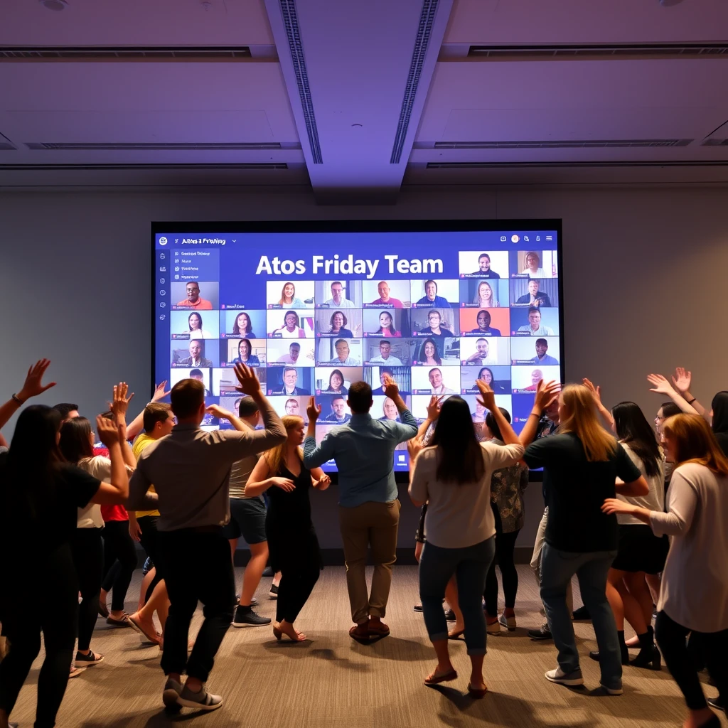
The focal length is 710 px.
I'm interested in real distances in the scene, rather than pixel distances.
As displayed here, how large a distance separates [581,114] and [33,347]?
5531 millimetres

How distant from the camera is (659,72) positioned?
4766mm

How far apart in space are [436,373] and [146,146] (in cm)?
332

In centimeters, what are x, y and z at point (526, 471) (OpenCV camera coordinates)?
(113, 75, 493)

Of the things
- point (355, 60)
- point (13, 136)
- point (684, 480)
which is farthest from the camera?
point (13, 136)

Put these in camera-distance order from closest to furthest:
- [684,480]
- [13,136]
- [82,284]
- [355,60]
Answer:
[684,480], [355,60], [13,136], [82,284]

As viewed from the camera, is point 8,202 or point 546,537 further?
point 8,202

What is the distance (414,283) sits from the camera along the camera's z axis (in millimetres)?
6859

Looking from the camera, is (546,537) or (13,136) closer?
(546,537)

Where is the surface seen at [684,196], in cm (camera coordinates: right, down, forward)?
(328, -172, 724)

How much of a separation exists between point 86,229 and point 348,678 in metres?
5.27

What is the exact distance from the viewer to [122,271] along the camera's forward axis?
7.11 m

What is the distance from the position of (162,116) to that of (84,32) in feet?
4.21

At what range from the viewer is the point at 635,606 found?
404 centimetres

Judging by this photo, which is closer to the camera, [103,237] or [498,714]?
[498,714]

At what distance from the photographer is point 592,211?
723cm

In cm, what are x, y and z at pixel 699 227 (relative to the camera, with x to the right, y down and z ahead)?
(342, -140, 721)

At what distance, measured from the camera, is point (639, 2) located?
3.91 meters

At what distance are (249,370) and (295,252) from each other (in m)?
3.96

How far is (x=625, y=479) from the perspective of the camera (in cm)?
348

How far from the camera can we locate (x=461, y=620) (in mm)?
4492

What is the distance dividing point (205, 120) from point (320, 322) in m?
2.15

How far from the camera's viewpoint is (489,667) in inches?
158
